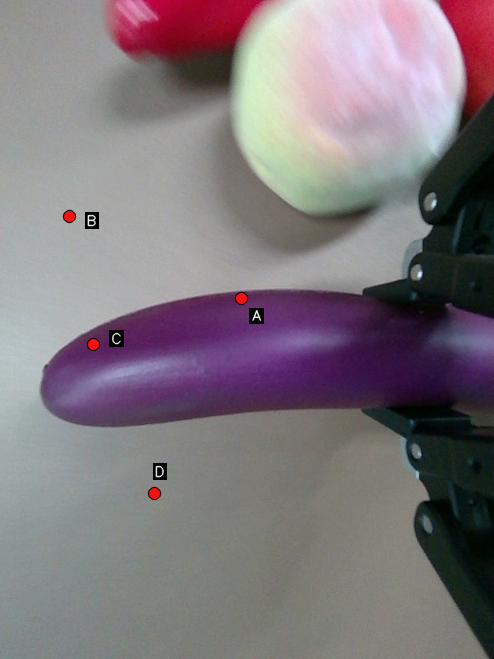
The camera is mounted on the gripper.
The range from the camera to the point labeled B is 17.1 cm.
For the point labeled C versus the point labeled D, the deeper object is the point labeled D.
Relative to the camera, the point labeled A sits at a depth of 13.0 cm.
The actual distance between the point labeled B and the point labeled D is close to 12.6 cm.
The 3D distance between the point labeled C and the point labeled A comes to 4.8 cm.
